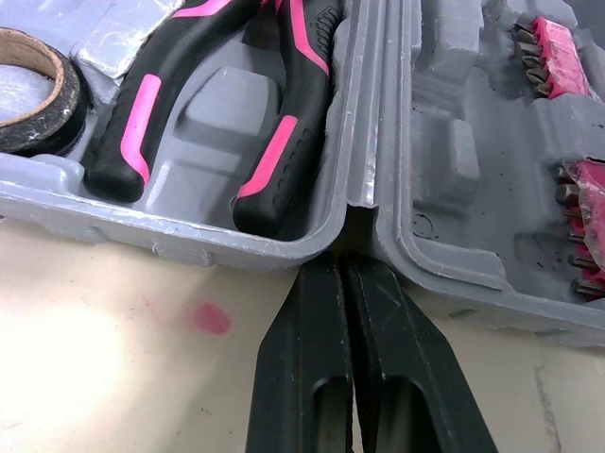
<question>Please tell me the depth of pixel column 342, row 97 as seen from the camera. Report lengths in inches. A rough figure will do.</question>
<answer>The distance from the camera to pixel column 342, row 97 is 4 in.</answer>
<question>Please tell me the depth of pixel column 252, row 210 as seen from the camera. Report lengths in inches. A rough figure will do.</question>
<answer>The distance from the camera to pixel column 252, row 210 is 3 in.</answer>
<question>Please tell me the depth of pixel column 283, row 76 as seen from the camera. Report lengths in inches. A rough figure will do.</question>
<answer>The distance from the camera to pixel column 283, row 76 is 5 in.</answer>
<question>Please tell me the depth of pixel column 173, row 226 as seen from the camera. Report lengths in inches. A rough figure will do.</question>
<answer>The distance from the camera to pixel column 173, row 226 is 3 in.</answer>
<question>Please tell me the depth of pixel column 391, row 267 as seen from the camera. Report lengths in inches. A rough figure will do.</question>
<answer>The distance from the camera to pixel column 391, row 267 is 3 in.</answer>
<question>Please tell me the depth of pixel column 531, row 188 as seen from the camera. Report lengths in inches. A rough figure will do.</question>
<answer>The distance from the camera to pixel column 531, row 188 is 5 in.</answer>
